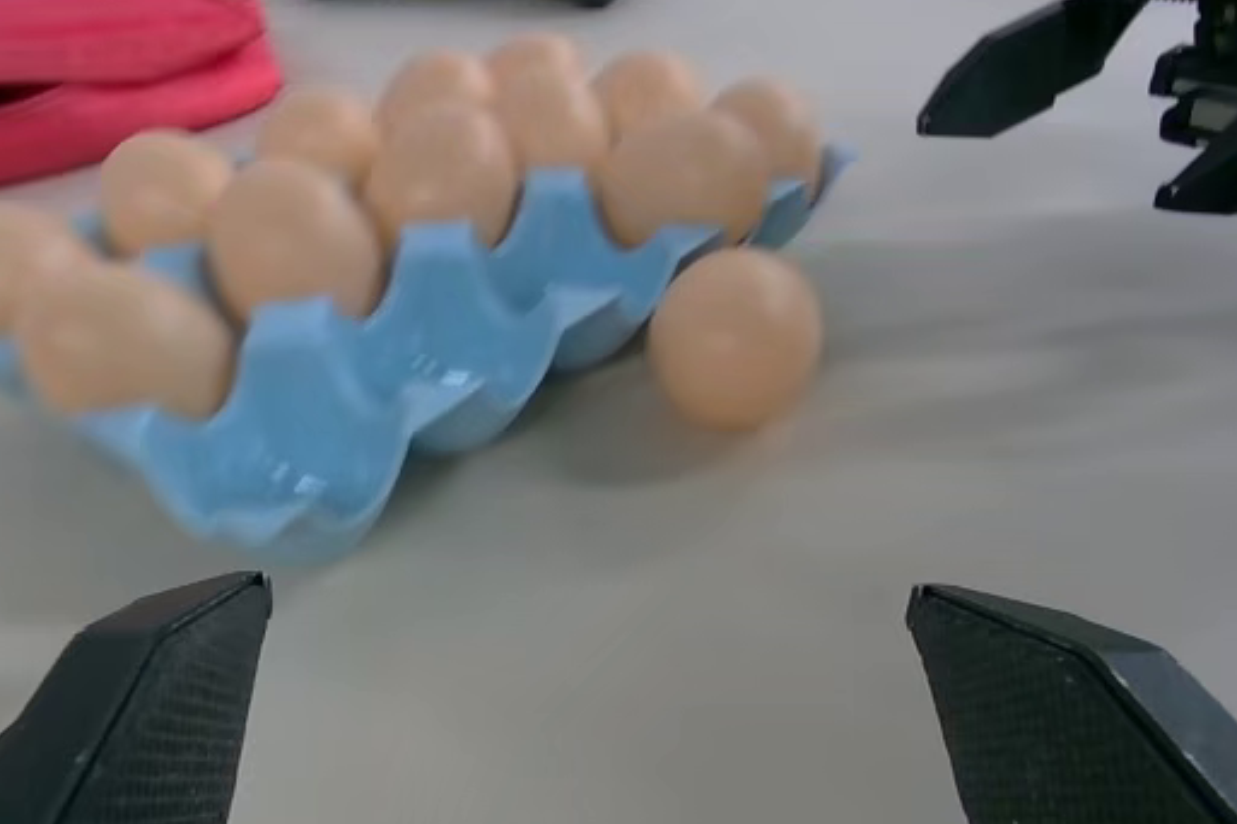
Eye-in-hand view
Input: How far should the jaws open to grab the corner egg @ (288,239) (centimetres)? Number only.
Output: 4.1
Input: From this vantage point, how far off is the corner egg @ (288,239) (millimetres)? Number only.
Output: 219
